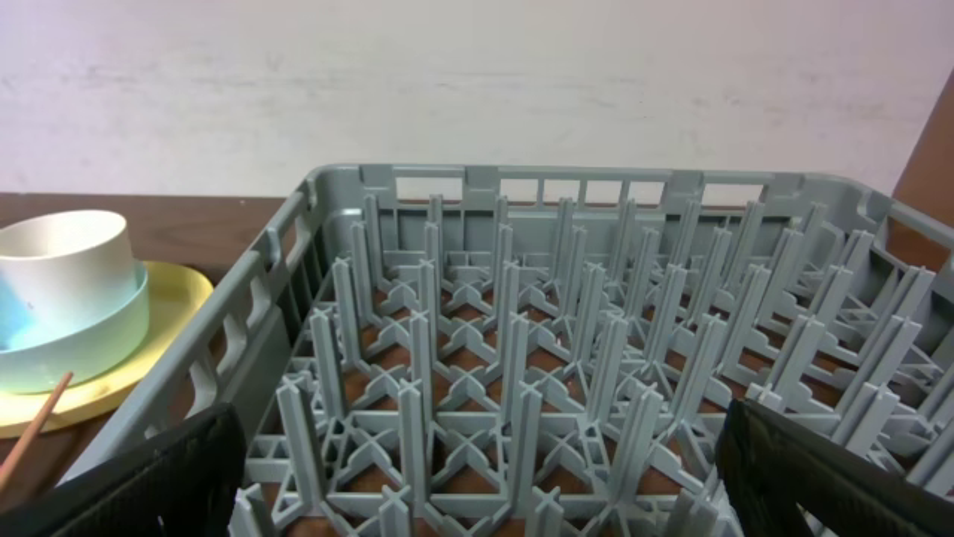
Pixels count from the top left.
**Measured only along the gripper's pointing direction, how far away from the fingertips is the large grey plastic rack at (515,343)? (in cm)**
About 15.4cm.

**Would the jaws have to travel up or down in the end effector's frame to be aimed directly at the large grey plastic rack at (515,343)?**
Down.

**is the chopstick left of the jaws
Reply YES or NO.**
YES.

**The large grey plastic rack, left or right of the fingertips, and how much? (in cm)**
Right 2.2cm.

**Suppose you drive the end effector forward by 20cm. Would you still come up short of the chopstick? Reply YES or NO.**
NO.

